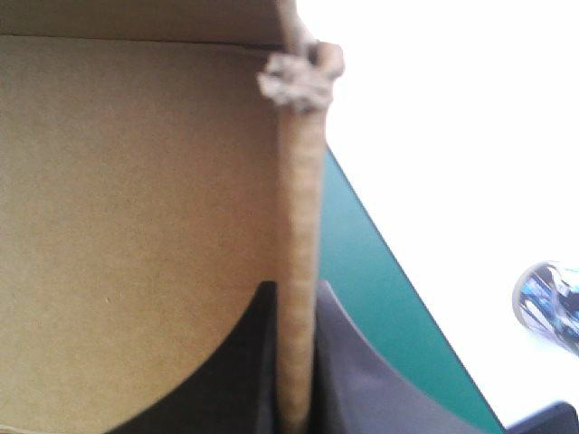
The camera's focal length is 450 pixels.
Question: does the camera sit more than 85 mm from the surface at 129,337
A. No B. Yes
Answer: B

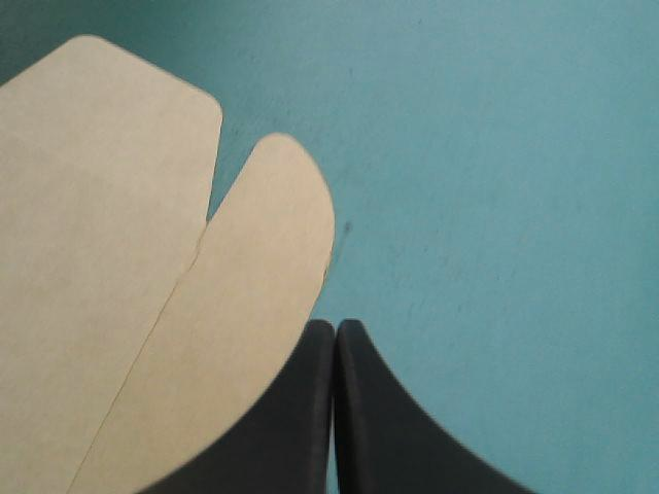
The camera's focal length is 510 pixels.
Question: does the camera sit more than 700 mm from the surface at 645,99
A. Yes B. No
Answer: B

